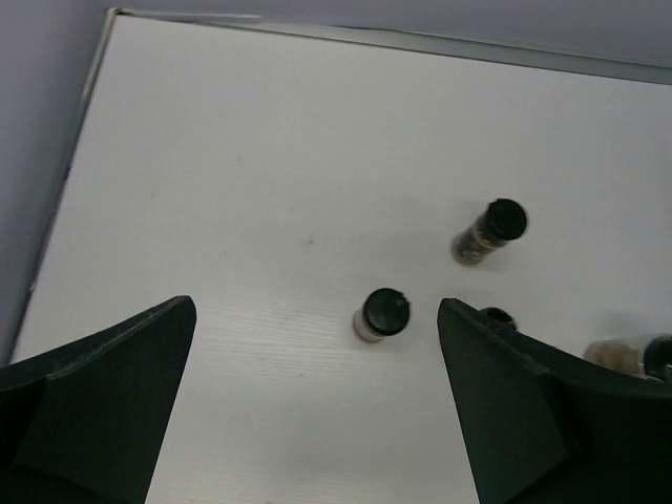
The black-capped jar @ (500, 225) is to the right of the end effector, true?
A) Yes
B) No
A
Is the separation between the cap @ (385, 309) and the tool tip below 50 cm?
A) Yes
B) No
A
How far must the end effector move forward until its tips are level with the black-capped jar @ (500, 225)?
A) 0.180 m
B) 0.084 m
A
